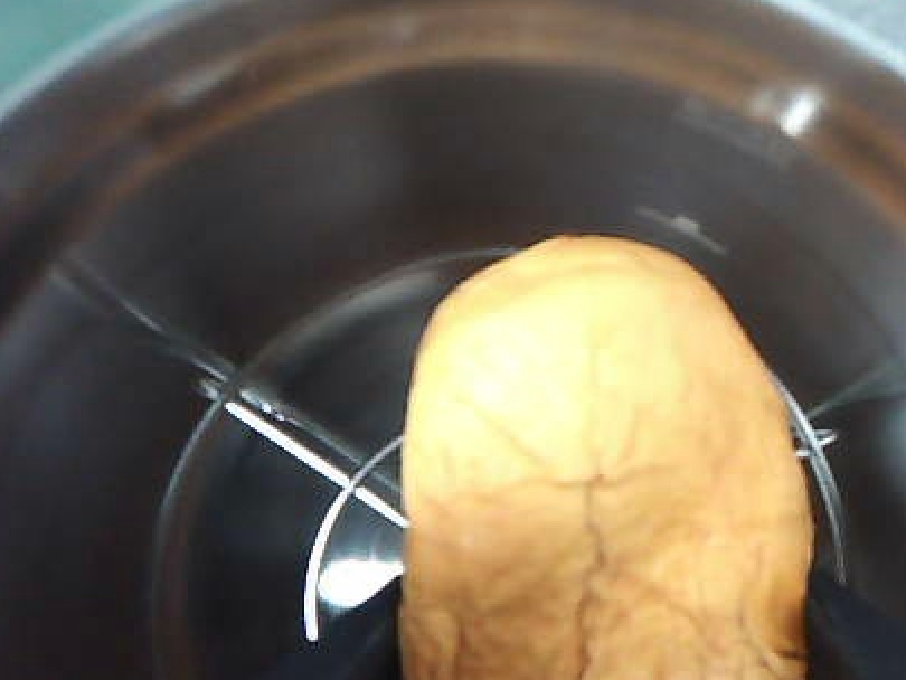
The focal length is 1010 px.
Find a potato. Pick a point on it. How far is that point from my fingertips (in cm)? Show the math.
Where the fingertips would meet: pixel (607, 605), depth ≈ 12.3 cm
Potato: pixel (605, 611), depth ≈ 10.0 cm
Ahead = object depth - fingertip depth = 10.0 - 12.3 = -2.3 cm
Right of the fingertips ≈ 0.0 cm
Down from the fingertips ≈ -0.5 cm
Total distance = √(ahead² + right² + down²) = √((-2.3)² + 0.0² + (-0.5)²) = 2.4 cm
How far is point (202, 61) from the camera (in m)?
0.11
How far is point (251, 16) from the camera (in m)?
0.11
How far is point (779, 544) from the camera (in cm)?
10.5
